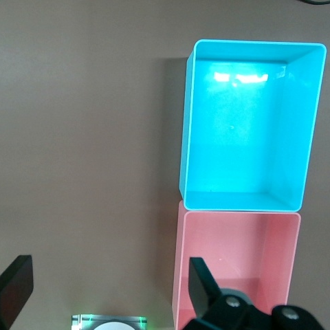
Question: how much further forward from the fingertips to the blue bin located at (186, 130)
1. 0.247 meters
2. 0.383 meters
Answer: 2

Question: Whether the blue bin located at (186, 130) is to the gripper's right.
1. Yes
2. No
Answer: 1

